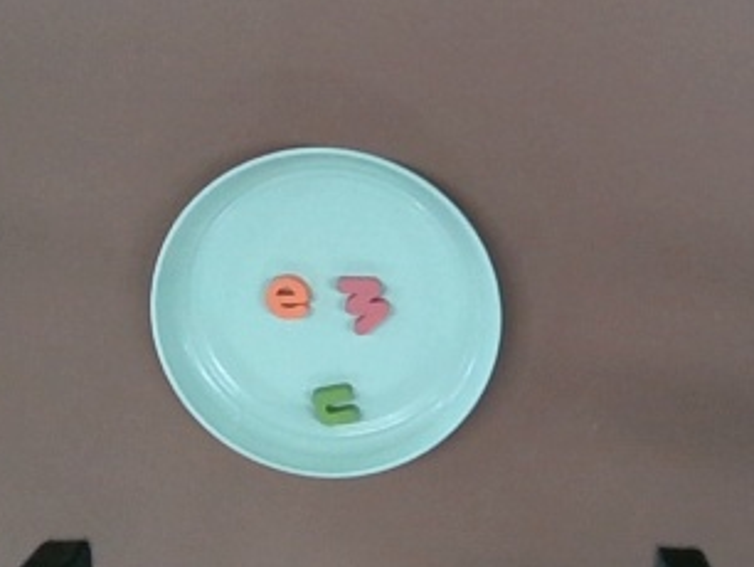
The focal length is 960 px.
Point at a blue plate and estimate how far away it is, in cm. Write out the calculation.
Position in the image: (259, 371)
Opposite edges: (151, 313), (501, 313)
Size in pixels = 501 - 151 = 350 px
Physical size ≈ 19.9 cm
Depth = focal length × physical size / size in pixels = 960 × 19.9 / 350 = 54.6 cm
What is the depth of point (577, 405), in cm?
57.4
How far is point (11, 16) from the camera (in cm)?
52.7
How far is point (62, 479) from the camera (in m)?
0.60
